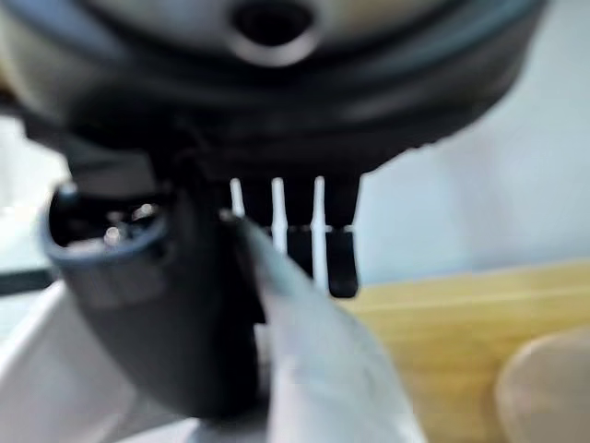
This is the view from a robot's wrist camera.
is the spot at column 345, row 289 behind the spot at column 148, row 97 depth-wise
Yes or no?
Yes.

Could you estimate how far the spot at column 331, row 190 is from the camera? Answer in a sentence.
In camera coordinates, the spot at column 331, row 190 has a depth of 4.5 in.

What's the depth of the spot at column 95, row 345 in this frame? Answer in a sentence.
The camera is separated from the spot at column 95, row 345 by 3.6 in.

From the camera, how far is the spot at column 255, row 289? Answer in a sentence.
From the viewpoint of this photo, the spot at column 255, row 289 is 3.3 in away.

How far would I have to move to get from the spot at column 148, row 97 to the spot at column 345, row 289 in a straight line? Answer in a sentence.
The vector from the spot at column 148, row 97 to the spot at column 345, row 289 has a length of 4.1 in.

If I'm looking through this camera, how far away is the spot at column 162, row 383? Answer in a sentence.
The spot at column 162, row 383 has a depth from the camera of 2.9 in.

How much distance separates the camera from the spot at column 18, row 386? Answer in a sentence.
The camera's distance to the spot at column 18, row 386 comes out to 3.1 in.

